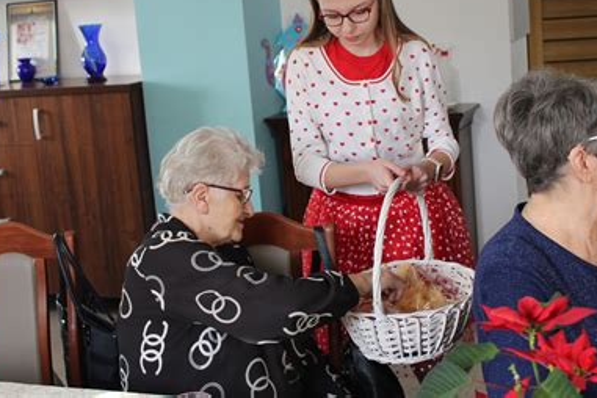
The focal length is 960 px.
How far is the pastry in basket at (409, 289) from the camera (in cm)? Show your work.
Edges: (360, 301), (453, 300)
Physical size ~ 19.1 cm
Size in pixels = sqrt((453 - 360)**2 + (301 - 300)**2) = 93 px
Distance = focal length * physical size / size in pixels = 960 * 19.1 / 93 = 197.2 cm
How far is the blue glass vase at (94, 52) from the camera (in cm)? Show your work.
Edges: (90, 23), (97, 82)
Physical size ~ 25.7 cm
Size in pixels = sqrt((97 - 90)**2 + (82 - 23)**2) = 59 px
Distance = focal length * physical size / size in pixels = 960 * 25.7 / 59 = 418.2 cm
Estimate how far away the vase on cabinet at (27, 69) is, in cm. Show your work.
Edges: (26, 57), (26, 83)
Physical size ~ 11.8 cm
Size in pixels = 83 - 57 = 26 px
Distance = focal length * physical size / size in pixels = 960 * 11.8 / 26 = 435.7 cm
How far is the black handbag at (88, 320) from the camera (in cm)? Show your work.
Edges: (57, 232), (119, 389)
Physical size ~ 36.3 cm
Size in pixels = sqrt((119 - 57)**2 + (389 - 232)**2) = 169 px
Distance = focal length * physical size / size in pixels = 960 * 36.3 / 169 = 206.2 cm
